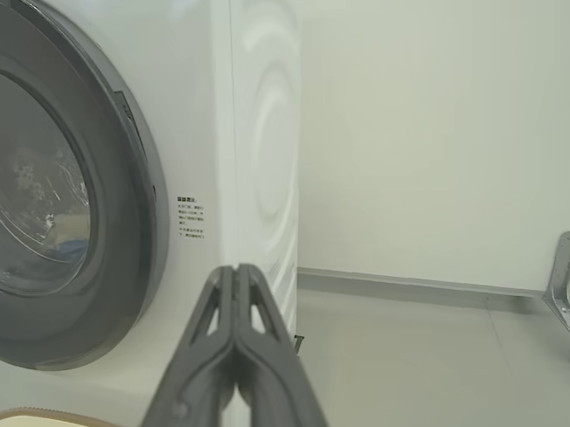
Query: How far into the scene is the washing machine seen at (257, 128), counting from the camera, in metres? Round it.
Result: About 0.52 metres
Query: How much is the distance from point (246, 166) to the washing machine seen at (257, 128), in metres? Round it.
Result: About 0.06 metres
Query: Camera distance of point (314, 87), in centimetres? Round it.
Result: About 101 centimetres
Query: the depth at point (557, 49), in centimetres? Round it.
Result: About 91 centimetres
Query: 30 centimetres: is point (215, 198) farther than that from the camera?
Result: Yes
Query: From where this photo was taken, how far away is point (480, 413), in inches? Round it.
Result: About 31 inches
